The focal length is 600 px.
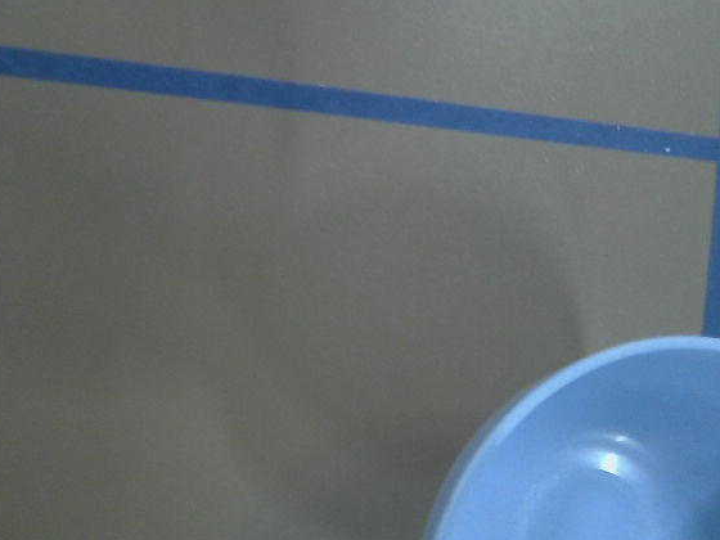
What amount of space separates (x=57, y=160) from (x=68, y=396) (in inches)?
3.22

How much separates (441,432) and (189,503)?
97 mm

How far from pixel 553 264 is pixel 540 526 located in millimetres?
99

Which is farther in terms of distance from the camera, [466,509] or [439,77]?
[439,77]

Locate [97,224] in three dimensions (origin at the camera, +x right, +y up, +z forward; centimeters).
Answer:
(-9.1, 1.6, 20.9)

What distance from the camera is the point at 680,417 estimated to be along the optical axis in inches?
7.26

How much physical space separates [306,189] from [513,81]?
0.09 metres

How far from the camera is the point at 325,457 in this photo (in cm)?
22.4

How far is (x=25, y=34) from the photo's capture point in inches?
8.01

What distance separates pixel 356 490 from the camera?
22.6cm

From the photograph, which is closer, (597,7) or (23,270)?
(23,270)

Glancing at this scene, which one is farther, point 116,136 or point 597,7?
point 597,7

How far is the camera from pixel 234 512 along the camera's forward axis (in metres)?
0.22

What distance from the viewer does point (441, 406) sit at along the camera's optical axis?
0.757 ft

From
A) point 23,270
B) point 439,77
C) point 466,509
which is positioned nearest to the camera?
point 466,509

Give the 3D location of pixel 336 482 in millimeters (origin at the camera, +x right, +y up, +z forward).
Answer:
(-9, -81, 225)

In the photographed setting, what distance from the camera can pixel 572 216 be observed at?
0.24m

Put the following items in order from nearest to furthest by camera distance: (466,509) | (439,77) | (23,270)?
(466,509)
(23,270)
(439,77)

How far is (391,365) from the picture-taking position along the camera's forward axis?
227 millimetres

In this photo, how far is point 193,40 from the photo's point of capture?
0.21m

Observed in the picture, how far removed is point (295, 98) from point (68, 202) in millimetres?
87

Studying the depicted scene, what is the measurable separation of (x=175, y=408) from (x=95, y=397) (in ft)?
0.09

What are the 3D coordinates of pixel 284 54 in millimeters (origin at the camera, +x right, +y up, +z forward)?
(-27, 78, 218)
